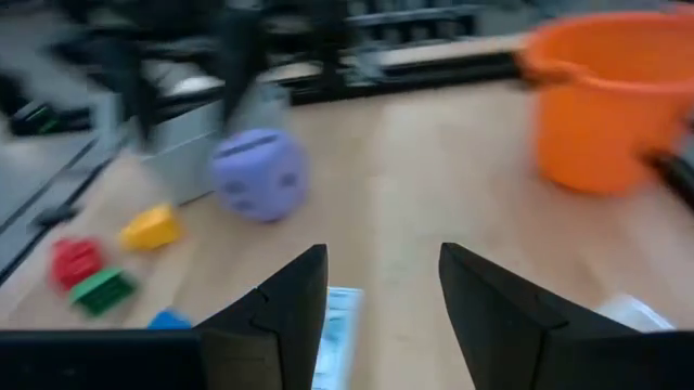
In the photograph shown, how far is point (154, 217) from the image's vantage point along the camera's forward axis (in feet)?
1.283

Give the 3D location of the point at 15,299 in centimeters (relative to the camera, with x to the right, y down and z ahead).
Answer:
(-35.9, 11.1, 37.5)

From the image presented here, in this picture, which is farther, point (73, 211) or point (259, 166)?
point (73, 211)

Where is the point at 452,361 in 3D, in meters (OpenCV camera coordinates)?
(0.078, 0.123, 0.261)

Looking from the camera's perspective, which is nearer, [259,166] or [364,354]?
[364,354]

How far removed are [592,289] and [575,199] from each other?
0.109m

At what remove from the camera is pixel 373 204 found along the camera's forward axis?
400 mm

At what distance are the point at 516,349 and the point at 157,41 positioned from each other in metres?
0.284

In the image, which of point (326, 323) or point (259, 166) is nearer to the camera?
point (326, 323)

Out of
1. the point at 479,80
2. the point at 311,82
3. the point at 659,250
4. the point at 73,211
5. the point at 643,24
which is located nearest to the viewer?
the point at 659,250

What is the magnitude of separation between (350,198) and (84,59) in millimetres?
272

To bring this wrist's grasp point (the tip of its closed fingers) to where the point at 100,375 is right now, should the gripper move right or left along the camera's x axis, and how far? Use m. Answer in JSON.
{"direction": "left", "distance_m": 0.036}

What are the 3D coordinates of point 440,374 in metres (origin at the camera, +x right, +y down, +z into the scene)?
(0.068, 0.130, 0.256)

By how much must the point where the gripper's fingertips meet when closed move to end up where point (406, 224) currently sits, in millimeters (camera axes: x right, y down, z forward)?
(50, 11, 260)

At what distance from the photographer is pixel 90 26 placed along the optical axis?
24.0 centimetres

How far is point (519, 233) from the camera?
0.338 metres

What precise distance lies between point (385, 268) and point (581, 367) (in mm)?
288

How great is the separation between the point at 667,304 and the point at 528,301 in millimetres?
297

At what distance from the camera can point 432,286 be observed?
311 mm

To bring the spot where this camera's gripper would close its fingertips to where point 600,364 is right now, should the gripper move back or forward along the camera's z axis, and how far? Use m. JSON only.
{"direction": "back", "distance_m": 0.063}

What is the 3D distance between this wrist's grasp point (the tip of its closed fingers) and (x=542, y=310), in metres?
0.052

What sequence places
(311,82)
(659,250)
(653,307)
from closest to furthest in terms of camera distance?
(653,307) → (659,250) → (311,82)

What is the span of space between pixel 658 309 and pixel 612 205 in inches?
4.51

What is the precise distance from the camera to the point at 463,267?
0.281ft

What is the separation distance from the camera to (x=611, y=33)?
0.352m

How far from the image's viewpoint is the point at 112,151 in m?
0.564

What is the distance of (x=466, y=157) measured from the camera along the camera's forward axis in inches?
17.13
